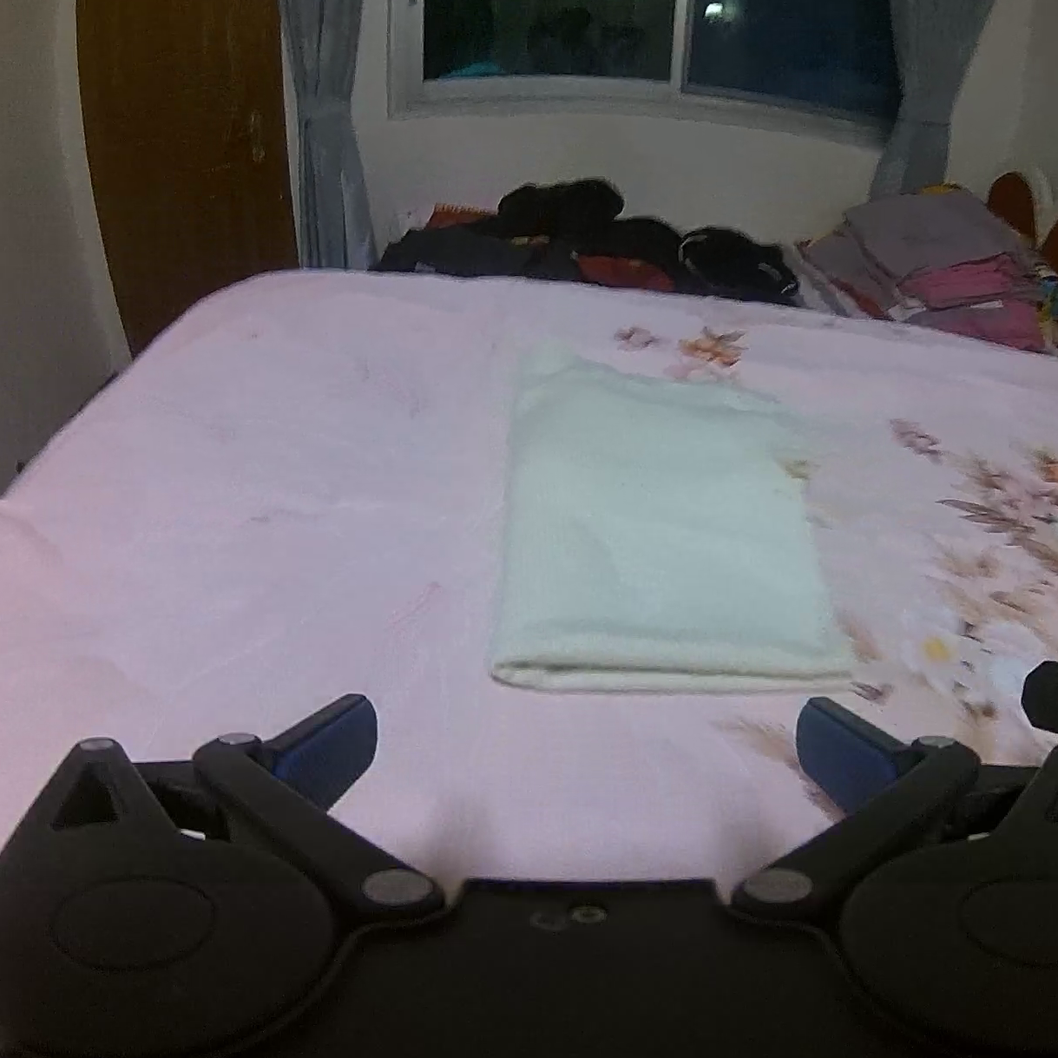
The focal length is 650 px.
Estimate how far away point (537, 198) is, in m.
1.471
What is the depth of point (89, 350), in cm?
188.2
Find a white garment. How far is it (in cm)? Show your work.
Position in the image: (660, 557)
Edges: (508, 514), (812, 540)
Span in the image = sqrt((812 - 508)^2 + (540 - 514)^2) = 305 px
Actual span: about 19.1 cm
Distance = focal length * actual span / span in the image = 650 * 19.1 / 305 = 40.7 cm
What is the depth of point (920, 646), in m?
0.336
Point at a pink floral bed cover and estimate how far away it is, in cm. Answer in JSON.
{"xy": [265, 529], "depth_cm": 36.2}
